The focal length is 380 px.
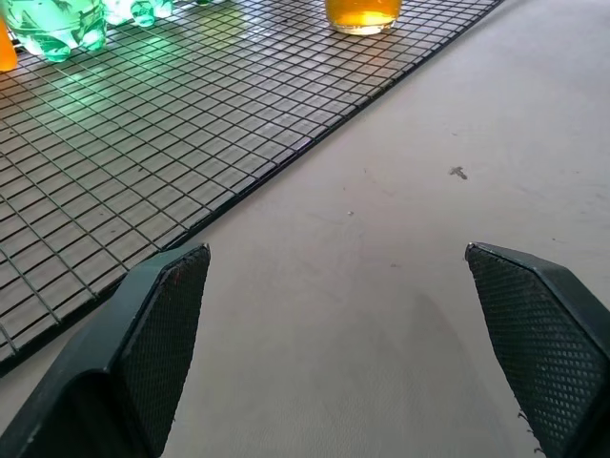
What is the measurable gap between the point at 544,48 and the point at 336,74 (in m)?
0.142

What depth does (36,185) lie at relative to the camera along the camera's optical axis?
165 millimetres

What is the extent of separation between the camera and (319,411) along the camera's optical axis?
3.93 inches

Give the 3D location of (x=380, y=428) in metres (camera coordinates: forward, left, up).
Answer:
(0.096, -0.019, -0.050)

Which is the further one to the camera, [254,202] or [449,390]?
[254,202]

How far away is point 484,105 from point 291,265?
0.145 m

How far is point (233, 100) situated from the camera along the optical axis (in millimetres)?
212

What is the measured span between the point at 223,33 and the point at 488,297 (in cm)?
28.5

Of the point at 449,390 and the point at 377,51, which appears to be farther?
the point at 377,51

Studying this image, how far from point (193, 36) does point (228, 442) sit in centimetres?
29.1

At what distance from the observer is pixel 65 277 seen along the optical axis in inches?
5.08

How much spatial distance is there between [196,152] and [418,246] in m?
0.111

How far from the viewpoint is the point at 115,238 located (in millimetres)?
142

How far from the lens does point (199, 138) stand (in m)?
0.187

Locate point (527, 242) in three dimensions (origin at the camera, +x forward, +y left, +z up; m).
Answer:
(0.136, -0.079, -0.004)

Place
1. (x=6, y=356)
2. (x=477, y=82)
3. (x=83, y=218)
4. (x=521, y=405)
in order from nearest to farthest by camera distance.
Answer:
(x=521, y=405) → (x=6, y=356) → (x=83, y=218) → (x=477, y=82)

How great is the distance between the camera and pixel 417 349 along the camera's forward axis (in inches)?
4.31

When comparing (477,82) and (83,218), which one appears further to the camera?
(477,82)

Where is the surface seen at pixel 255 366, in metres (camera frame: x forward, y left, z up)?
(0.108, 0.015, -0.039)

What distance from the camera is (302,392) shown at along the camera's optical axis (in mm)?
103

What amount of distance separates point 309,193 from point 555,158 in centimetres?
11.2

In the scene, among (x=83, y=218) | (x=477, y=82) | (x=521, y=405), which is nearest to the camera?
(x=521, y=405)

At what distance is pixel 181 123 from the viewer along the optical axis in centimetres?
19.7
